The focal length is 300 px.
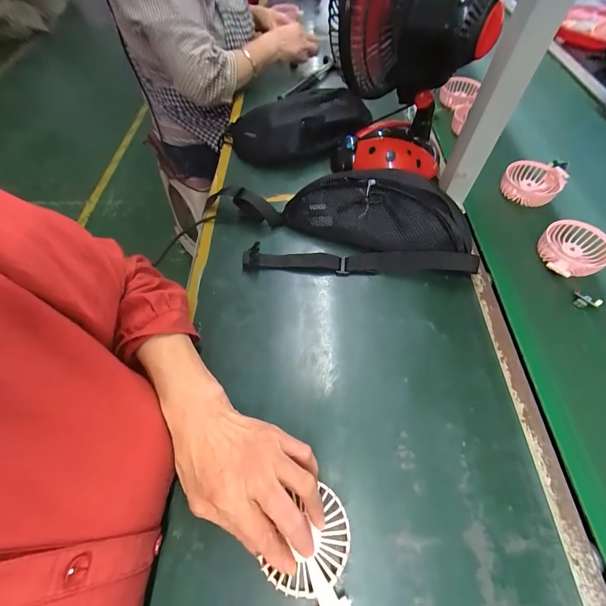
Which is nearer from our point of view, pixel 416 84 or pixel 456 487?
pixel 456 487

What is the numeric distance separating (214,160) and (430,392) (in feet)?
2.700

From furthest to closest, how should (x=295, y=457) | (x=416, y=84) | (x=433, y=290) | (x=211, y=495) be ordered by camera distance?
1. (x=416, y=84)
2. (x=433, y=290)
3. (x=295, y=457)
4. (x=211, y=495)

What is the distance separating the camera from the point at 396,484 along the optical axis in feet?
1.014

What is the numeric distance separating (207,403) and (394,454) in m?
0.202

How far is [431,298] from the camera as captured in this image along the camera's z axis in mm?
418

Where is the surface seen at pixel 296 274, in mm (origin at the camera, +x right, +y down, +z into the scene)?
(-10, -43, 457)

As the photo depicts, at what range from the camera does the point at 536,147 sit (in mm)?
528

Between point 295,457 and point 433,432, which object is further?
point 433,432

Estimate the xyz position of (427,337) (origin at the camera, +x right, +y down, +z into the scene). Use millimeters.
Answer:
(158, 44, 387)

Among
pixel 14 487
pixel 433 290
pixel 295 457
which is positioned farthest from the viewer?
pixel 433 290

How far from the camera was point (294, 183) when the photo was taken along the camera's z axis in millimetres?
590

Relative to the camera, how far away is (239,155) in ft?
2.098

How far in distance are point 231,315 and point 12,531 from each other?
0.292 meters

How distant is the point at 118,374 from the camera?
0.261 metres

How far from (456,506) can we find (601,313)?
332mm

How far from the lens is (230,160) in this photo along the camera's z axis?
651 mm

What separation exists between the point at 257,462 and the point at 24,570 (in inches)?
5.65

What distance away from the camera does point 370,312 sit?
413mm

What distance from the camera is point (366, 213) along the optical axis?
0.455m

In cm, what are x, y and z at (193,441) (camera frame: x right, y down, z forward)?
(-9.5, 12.0, 26.4)

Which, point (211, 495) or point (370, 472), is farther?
point (370, 472)

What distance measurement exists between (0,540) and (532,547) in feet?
1.315
